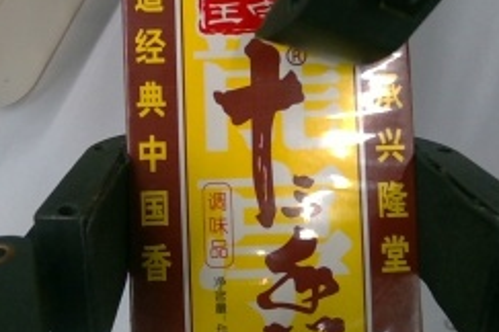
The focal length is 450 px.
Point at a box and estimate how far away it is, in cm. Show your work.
Location: (276, 261)
Edge pixels: (128, 127), (410, 119)
Apparent span = √((410 - 128)² + (127 - 119)²) = 282 px
True span ≈ 5.2 cm
Distance from the camera = focal length × true span / apparent span = 450 × 5.2 / 282 = 8.3 cm
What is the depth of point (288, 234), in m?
0.082
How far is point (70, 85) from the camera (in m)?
0.213
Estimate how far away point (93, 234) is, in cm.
6.5
